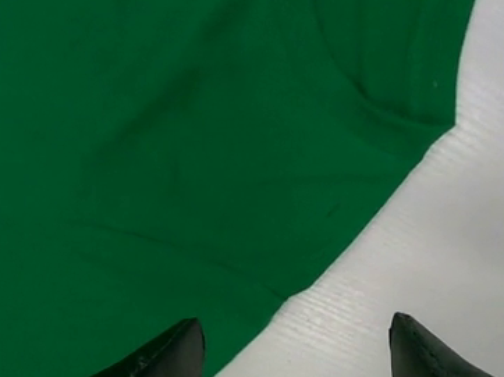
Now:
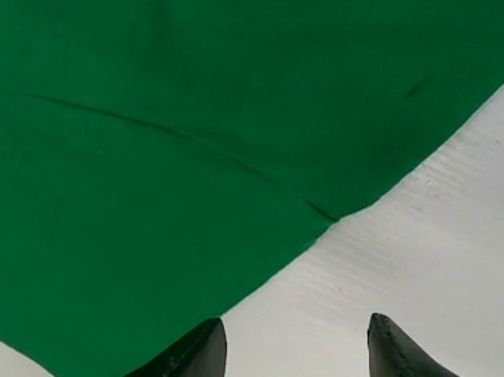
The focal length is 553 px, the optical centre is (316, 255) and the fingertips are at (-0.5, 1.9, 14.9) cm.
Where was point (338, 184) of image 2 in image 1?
[286, 273]
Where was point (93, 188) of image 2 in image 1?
[113, 289]
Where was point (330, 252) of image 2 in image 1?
[278, 333]
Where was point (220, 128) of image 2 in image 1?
[208, 240]
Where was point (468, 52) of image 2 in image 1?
[358, 189]
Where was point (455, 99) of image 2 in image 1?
[355, 216]
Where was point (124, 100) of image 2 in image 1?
[145, 225]
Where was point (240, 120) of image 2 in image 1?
[221, 234]
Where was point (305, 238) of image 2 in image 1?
[265, 315]
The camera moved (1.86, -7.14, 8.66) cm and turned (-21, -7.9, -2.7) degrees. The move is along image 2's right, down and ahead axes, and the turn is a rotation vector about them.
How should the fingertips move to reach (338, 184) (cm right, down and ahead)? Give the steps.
In image 1: (286, 273)
Lens distortion: small
Corrected for the turn = (286, 273) rotated by (21, 7.9, 2.7) degrees = (368, 63)
Disparity in y = 63 - 184 = -121 px
Pixels from centre = 63 - 255 = -192 px
Depth = (focal length * move down - pixels from centre * move ahead) / disparity = (553 * (-7.14) - (-192) * 8.66) / (-121) = (-3948.42 - (-1662.72)) / (-121) = -2285.7 / (-121) = 18.9 cm
Right of the camera = (x - centre x) * depth / focal length = (338 - 316) * 18.9 / 553 = 0.8 cm
Down from the camera = (y - centre y) * depth / focal length = (184 - 255) * 18.9 / 553 = -2.4 cm
From the fingertips = (right, down, depth) - fingertips = (0.8, -2.4, 18.9) - (-0.5, 1.9, 14.9) = (1.3, -4.3, 4.0) cm
Between the fingers? no
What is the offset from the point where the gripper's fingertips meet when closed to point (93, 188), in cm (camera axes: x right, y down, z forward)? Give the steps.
In image 1: (113, 289)
Lens distortion: small
Corrected for the turn = (113, 289) rotated by (21, 7.9, 2.7) degrees = (193, 75)
Disparity in y = 75 - 188 = -113 px
Pixels from centre = 75 - 255 = -180 px
Depth = (focal length * move down - pixels from centre * move ahead) / disparity = (553 * (-7.14) - (-180) * 8.66) / (-113) = (-3948.42 - (-1558.8)) / (-113) = -2389.62 / (-113) = 21.1 cm
Right of the camera = (x - centre x) * depth / focal length = (93 - 316) * 21.1 / 553 = -8.5 cm
Down from the camera = (y - centre y) * depth / focal length = (188 - 255) * 21.1 / 553 = -2.6 cm
From the fingertips = (right, down, depth) - fingertips = (-8.5, -2.6, 21.1) - (-0.5, 1.9, 14.9) = (-8.0, -4.5, 6.2) cm
Between the fingers? no
